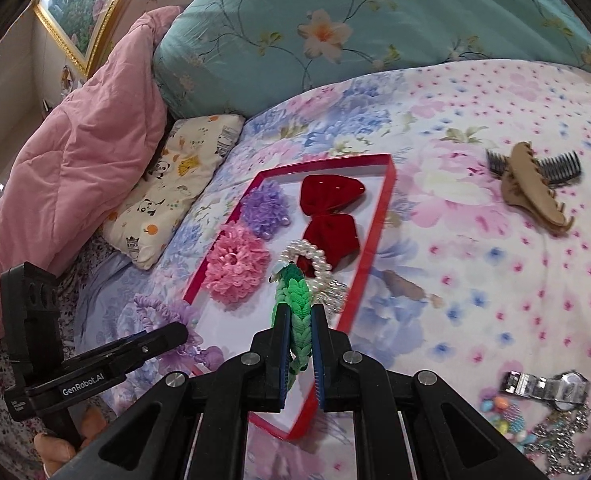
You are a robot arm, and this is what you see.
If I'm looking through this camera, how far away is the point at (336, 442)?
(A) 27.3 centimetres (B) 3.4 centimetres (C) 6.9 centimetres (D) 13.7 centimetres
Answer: D
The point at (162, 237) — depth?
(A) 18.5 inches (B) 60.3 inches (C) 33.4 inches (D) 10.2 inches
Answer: A
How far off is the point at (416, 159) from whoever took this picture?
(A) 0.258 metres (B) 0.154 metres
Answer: A
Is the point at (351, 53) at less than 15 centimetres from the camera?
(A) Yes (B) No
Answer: B
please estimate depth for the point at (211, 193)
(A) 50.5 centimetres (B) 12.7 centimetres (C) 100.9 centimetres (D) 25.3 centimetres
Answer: A
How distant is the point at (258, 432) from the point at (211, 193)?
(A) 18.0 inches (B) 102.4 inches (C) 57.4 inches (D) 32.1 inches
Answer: A
